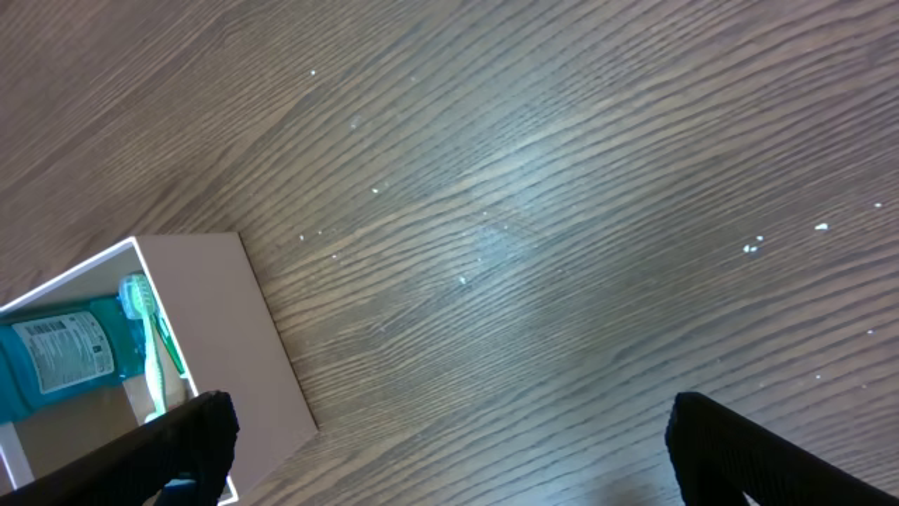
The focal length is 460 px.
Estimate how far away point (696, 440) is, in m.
0.08
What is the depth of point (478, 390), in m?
0.35
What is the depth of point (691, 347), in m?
0.31
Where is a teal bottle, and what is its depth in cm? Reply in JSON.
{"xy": [70, 350], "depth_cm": 35.5}
